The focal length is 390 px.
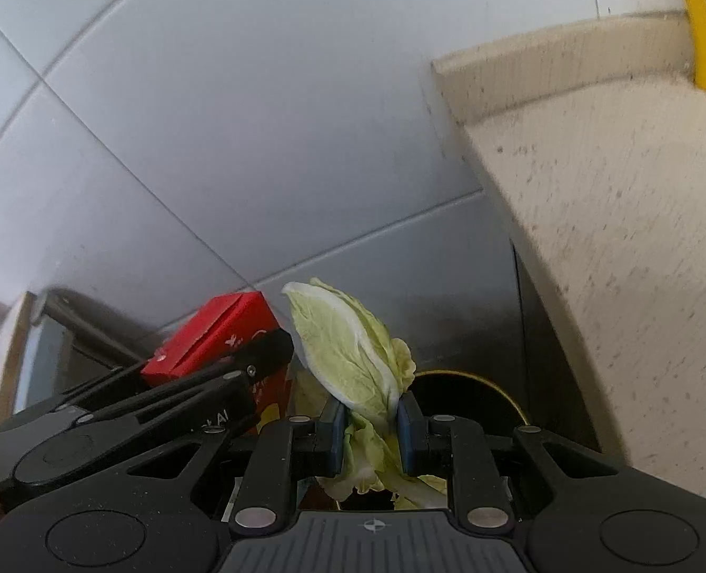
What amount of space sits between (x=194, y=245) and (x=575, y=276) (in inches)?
10.52

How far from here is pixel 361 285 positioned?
36.3 centimetres

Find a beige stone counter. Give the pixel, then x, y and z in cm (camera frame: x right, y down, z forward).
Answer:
(638, 218), at (12.9, -3.3, 14.2)

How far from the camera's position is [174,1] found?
0.153m

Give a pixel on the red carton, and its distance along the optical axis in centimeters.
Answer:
(212, 337), 17.6 centimeters

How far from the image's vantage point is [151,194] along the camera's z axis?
250 mm

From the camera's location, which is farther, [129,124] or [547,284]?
[129,124]

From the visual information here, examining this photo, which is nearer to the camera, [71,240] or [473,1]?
[473,1]

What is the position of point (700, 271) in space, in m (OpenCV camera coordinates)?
(0.145, -0.009, 0.117)

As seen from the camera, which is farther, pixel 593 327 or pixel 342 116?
pixel 342 116

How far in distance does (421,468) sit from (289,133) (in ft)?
0.692

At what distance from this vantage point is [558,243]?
0.155 m

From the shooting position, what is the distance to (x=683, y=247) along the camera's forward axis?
4.94 inches

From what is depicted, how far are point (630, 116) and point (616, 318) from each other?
0.454ft

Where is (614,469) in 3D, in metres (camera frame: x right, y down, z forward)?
(0.054, 0.037, 0.061)

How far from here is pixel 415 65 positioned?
0.678 ft

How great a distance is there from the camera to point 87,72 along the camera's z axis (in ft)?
0.554

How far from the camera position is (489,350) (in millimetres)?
501

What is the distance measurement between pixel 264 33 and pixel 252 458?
20.7 centimetres
